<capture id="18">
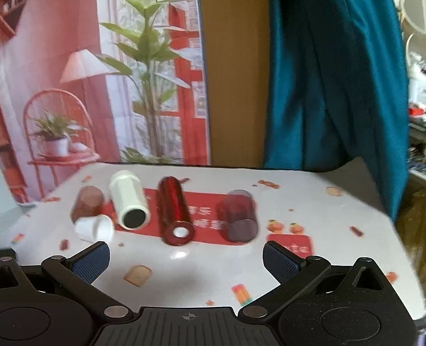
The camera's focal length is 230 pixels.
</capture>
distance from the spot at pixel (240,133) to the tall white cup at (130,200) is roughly 18.5 inches
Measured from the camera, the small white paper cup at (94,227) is 16.7 inches away.
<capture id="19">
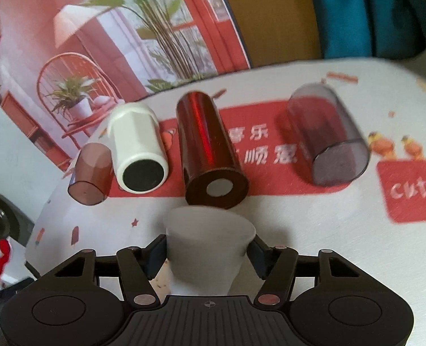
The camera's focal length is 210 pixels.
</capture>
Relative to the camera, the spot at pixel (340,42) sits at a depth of 12.7 inches.
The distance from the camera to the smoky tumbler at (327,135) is 6.3 inches.
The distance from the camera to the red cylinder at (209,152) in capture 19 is 8.1 inches.
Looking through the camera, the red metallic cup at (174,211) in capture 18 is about 18.2 inches away.
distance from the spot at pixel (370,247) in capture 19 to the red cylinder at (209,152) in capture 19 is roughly 7.0 inches
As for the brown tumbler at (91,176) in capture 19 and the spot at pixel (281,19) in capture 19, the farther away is the spot at pixel (281,19) in capture 19.
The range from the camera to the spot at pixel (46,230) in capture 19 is 13.6 inches.
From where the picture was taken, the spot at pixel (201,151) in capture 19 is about 8.3 inches away.
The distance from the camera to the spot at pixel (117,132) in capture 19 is 10.9 inches.
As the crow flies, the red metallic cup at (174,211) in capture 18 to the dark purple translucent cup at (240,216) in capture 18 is 5.2 inches.
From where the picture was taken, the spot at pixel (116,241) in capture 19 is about 9.9 inches away.
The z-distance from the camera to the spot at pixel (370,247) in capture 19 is 5.4 inches.
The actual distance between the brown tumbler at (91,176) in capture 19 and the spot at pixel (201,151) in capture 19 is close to 7.9 inches.
